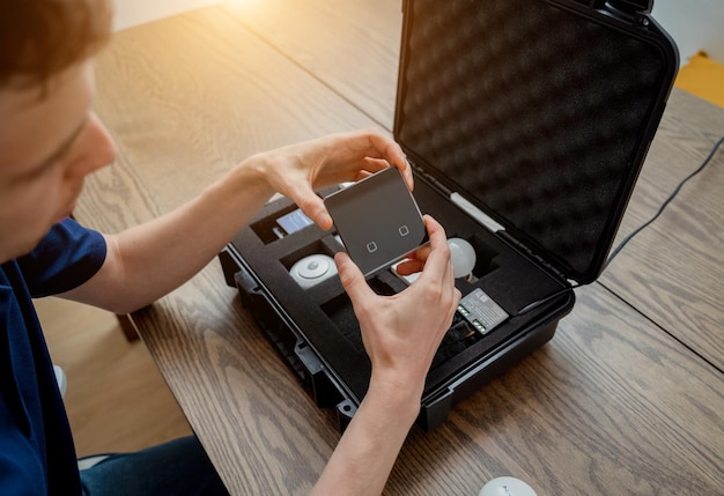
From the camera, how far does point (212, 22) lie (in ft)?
5.12

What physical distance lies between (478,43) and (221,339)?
1.77ft

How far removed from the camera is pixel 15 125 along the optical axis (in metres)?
0.37

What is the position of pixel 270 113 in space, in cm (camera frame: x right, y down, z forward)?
(-19, -28, 124)

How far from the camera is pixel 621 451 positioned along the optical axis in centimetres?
69

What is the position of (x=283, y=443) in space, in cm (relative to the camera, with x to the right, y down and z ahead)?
(-9, 23, 70)

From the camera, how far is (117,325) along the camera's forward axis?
5.24ft

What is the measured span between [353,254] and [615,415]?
38cm

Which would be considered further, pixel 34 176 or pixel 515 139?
pixel 515 139

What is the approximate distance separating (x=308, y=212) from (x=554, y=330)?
36 centimetres

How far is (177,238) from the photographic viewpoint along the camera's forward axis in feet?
2.76

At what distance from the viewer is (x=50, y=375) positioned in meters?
0.68

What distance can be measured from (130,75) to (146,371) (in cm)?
74

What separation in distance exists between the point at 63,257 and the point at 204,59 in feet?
2.68

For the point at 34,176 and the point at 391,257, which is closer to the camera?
the point at 34,176

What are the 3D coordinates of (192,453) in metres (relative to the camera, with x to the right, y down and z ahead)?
(-0.25, 0.31, 0.89)

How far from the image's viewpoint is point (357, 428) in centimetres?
61

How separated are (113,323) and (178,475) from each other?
871 mm

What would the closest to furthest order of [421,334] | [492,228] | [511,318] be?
1. [421,334]
2. [511,318]
3. [492,228]

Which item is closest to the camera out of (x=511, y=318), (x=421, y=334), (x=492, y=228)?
(x=421, y=334)

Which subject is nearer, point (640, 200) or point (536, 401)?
point (536, 401)

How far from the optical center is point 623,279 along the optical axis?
895 millimetres

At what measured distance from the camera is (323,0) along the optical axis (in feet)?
5.33
